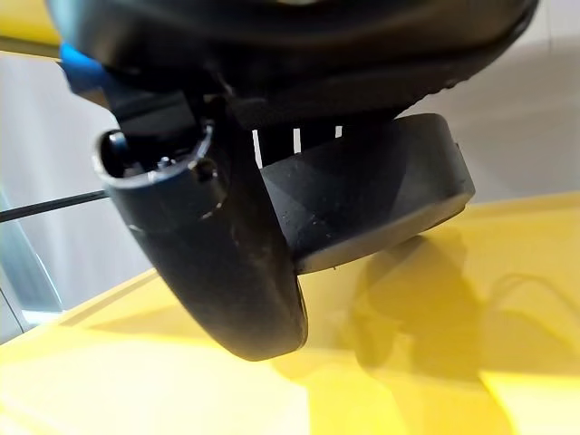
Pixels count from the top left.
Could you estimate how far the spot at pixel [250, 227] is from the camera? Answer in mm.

About 59 millimetres

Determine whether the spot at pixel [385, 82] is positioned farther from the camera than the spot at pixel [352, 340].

No

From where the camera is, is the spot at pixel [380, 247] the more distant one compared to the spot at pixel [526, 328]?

No

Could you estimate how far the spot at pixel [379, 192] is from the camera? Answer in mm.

About 79 millimetres

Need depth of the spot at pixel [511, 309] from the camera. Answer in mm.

About 135 millimetres

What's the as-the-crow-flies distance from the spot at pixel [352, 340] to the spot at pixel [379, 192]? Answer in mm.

About 97 millimetres

